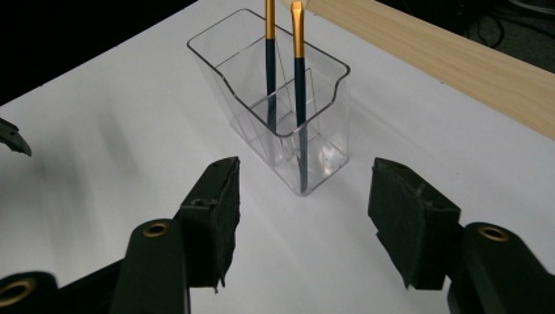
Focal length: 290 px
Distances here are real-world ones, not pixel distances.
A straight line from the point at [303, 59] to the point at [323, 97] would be 36 millimetres long.
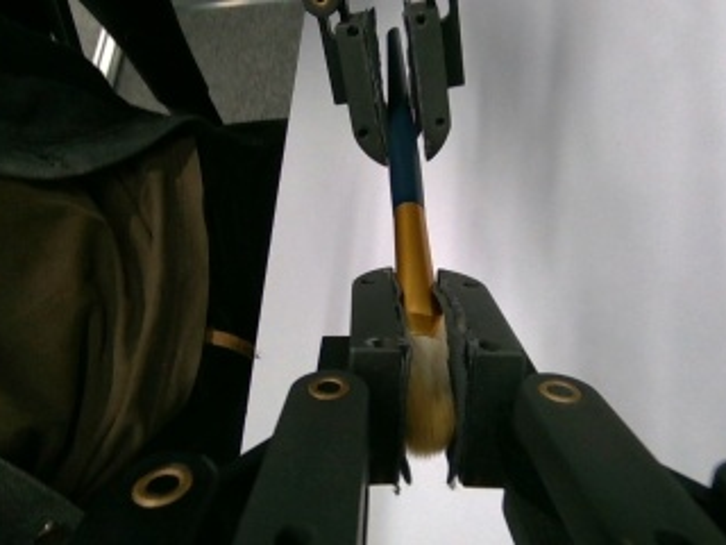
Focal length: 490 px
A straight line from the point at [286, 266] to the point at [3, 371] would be 181 millimetres long.
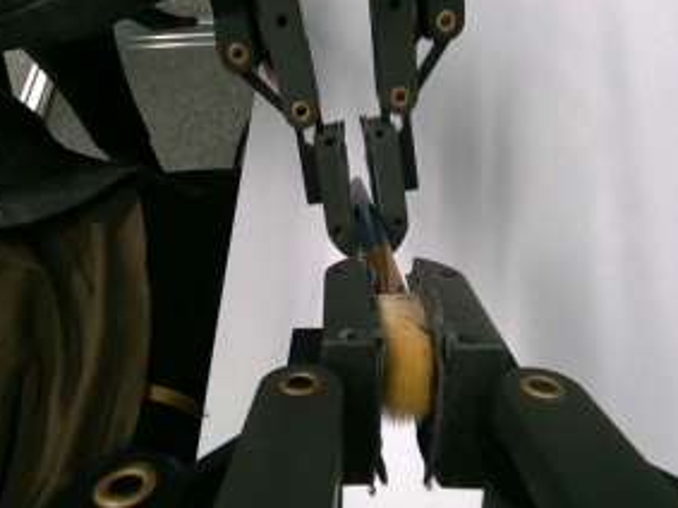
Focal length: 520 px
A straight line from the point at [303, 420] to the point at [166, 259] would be 386 millimetres long.
